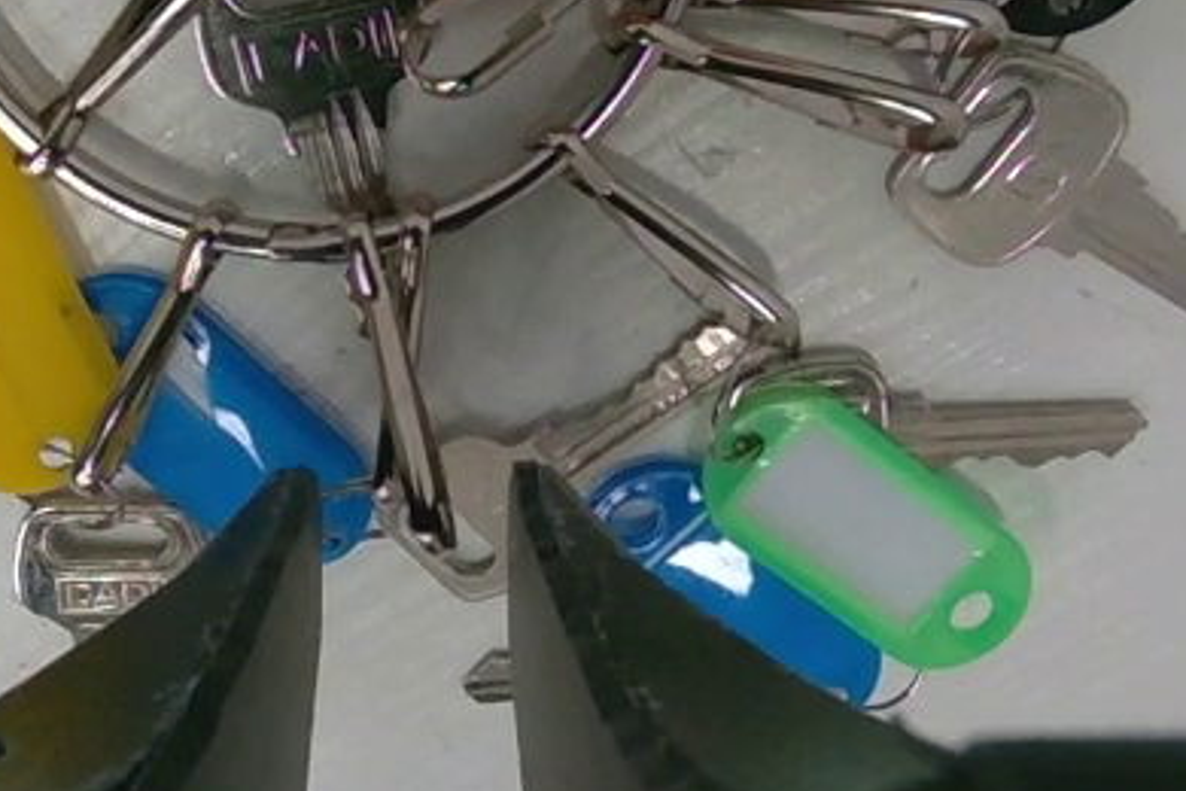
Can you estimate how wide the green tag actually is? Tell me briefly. About 0.9 inches.
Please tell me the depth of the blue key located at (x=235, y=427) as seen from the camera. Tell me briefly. I'd estimate 6.3 inches.
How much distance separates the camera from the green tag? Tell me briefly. I'd say 6.6 inches.
